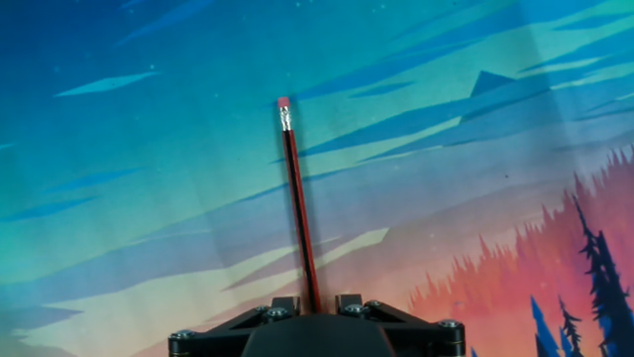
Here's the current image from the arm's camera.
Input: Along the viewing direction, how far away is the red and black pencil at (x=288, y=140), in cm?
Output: Depth: 27.3cm.
